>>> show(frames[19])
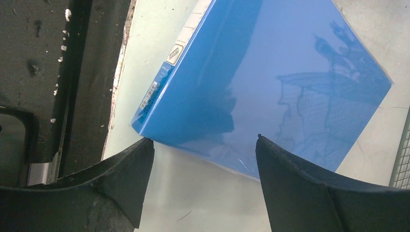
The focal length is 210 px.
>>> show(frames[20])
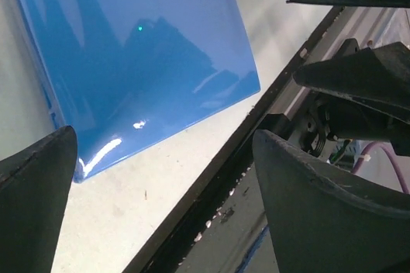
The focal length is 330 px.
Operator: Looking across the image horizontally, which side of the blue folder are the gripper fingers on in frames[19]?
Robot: left
